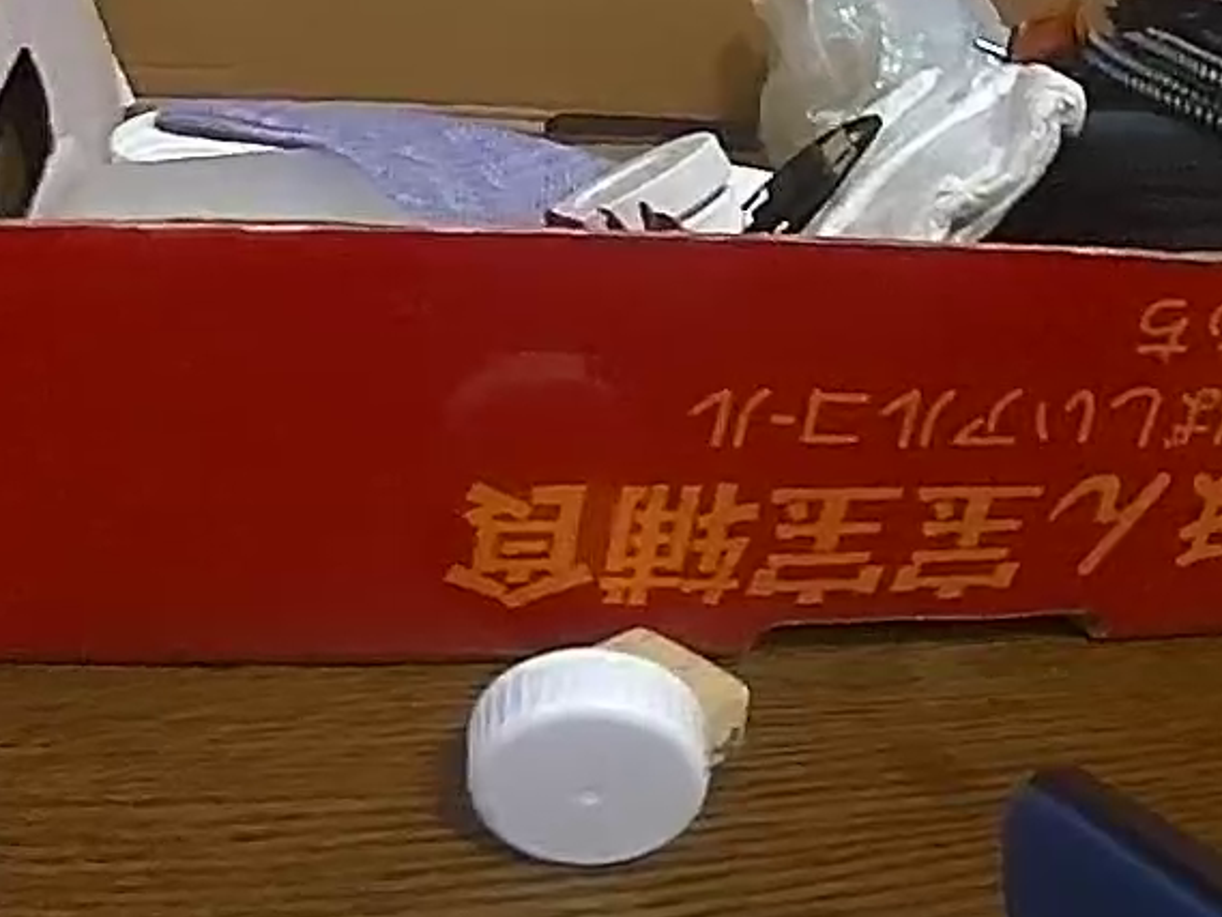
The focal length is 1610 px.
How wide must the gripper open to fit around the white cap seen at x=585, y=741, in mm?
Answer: 29
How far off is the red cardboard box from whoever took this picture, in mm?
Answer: 205
